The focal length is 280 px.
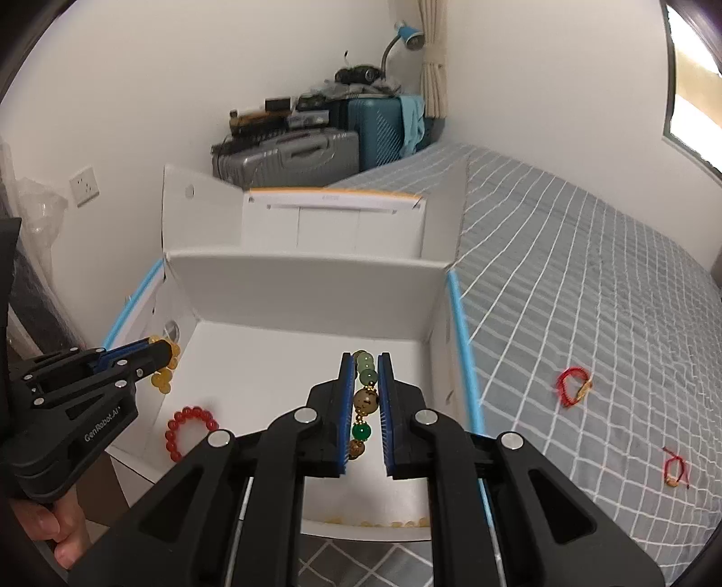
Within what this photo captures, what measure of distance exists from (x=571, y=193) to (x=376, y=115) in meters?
0.760

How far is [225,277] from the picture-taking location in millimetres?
289

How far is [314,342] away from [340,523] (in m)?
0.214

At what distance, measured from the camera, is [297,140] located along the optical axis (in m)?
0.717

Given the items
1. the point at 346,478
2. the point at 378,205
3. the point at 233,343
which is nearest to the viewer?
the point at 346,478

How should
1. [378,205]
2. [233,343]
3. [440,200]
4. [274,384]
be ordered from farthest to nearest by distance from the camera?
[378,205] → [440,200] → [233,343] → [274,384]

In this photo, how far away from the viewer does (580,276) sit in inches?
19.58

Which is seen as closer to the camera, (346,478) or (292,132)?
(346,478)

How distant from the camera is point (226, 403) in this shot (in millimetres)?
269

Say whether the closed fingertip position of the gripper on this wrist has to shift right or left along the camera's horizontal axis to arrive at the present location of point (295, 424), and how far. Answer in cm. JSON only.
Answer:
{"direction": "left", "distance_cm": 2.1}

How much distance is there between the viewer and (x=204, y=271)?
0.283m

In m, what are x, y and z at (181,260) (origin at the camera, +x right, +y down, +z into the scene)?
(-0.222, -0.039, 0.274)

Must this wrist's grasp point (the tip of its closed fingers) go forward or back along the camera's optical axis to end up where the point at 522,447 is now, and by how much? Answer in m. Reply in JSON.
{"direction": "back", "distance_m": 0.073}

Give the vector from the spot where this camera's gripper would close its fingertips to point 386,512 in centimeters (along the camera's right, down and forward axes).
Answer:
(1.5, 16.2, 6.6)

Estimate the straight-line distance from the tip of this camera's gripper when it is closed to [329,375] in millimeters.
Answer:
191

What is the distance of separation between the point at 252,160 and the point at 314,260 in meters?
0.516

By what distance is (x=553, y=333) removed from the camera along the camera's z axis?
1.190 ft

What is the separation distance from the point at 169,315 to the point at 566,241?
34.11 inches

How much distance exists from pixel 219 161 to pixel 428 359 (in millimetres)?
755

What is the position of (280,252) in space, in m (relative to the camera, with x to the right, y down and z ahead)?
(-0.090, -0.042, 0.268)

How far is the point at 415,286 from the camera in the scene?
28.1 cm

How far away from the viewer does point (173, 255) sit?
0.270 m

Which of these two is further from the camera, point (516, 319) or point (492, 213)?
point (492, 213)

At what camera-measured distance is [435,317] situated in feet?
1.006

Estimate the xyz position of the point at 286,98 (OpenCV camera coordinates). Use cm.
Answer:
(-26.1, -61.7, 69.2)

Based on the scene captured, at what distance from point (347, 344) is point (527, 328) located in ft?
0.877
